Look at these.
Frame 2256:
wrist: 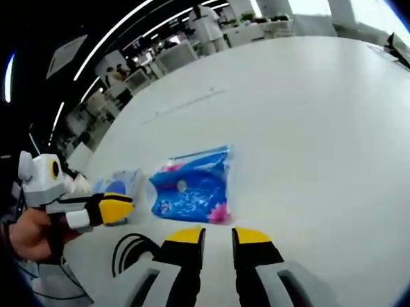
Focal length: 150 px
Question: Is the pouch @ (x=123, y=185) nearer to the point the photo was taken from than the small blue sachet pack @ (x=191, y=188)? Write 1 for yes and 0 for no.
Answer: 0

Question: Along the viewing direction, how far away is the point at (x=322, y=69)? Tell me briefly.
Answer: That's 248 millimetres.

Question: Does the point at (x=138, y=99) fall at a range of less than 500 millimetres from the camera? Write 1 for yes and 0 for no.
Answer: 0

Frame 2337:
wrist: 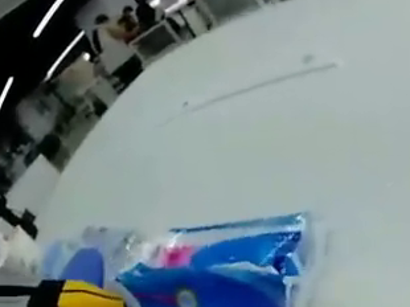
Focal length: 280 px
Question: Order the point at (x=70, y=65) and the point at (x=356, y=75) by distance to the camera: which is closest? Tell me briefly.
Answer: The point at (x=356, y=75) is closer.

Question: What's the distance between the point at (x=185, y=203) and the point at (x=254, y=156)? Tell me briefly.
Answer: It's about 75 millimetres.

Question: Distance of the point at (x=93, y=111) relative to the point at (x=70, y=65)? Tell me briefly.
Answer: Estimated: 934 millimetres.

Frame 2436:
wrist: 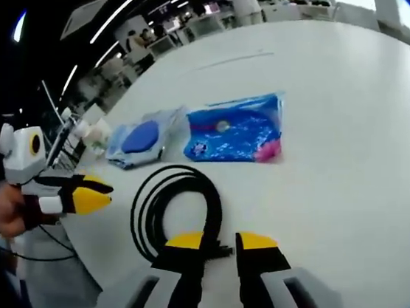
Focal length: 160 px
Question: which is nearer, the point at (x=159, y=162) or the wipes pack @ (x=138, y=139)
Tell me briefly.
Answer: Going with the point at (x=159, y=162).

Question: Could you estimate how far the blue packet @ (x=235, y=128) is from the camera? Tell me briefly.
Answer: Maybe 197 millimetres.

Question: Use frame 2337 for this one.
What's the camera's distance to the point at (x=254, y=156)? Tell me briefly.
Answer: I'd estimate 244 millimetres.

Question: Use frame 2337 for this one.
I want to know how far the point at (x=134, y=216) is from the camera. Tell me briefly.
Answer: Roughly 298 millimetres from the viewpoint.

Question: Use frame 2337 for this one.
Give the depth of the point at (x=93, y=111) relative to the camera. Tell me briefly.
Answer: Depth: 4246 millimetres.

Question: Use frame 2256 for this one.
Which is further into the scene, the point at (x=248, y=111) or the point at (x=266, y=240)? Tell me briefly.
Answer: The point at (x=248, y=111) lies farther out.

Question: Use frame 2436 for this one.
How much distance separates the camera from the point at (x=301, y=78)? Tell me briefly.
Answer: About 210 millimetres.

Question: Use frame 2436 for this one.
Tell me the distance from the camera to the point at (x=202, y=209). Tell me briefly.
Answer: The depth is 159 millimetres.

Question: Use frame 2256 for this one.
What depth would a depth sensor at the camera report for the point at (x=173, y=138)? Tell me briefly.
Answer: 317 millimetres, roughly.

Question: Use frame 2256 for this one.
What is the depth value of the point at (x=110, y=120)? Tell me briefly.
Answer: It's about 3596 millimetres away.

